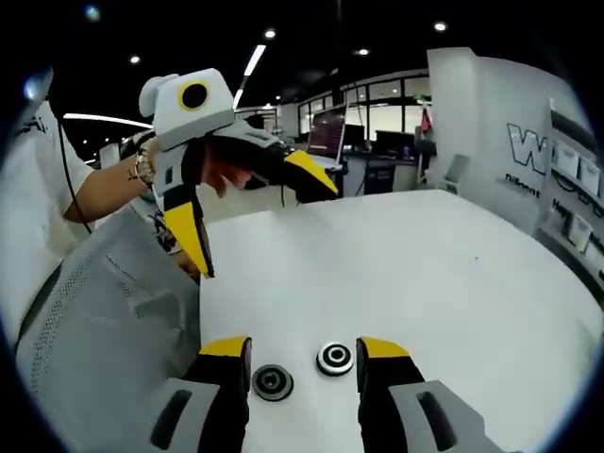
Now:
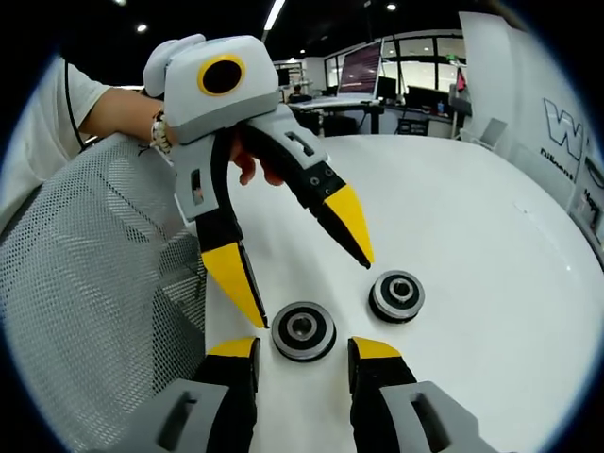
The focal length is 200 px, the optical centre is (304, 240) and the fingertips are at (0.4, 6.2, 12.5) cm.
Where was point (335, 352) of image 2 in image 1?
[295, 395]
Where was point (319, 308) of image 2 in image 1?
[281, 368]
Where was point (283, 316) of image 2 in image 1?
[258, 374]
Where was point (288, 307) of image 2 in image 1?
[261, 368]
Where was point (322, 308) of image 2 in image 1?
[283, 368]
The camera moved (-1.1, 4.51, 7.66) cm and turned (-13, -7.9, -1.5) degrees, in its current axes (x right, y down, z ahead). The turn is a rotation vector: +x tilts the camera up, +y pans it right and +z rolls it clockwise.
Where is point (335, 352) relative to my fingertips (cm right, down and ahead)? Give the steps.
Match in image 1: (295, 395)
Lens distortion: too large to triangulate
Depth by eye ≈ 12.3 cm
Right of the camera ≈ 2.2 cm
Down from the camera ≈ 7.9 cm
From the fingertips = (right, down, depth) − fingertips = (2.2, 7.9, 12.3) − (0.4, 6.2, 12.5) = (1.8, 1.7, -0.2) cm
Would closing now pinch that exact spot? maybe
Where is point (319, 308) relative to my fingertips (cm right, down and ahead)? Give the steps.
Match in image 1: (281, 368)
Lens distortion: too large to triangulate
Depth by eye ≈ 13.3 cm
Right of the camera ≈ 1.0 cm
Down from the camera ≈ 4.7 cm
From the fingertips = (right, down, depth) − fingertips = (1.0, 4.7, 13.3) − (0.4, 6.2, 12.5) = (0.6, -1.5, 0.8) cm
Would closing now pinch that exact spot? maybe
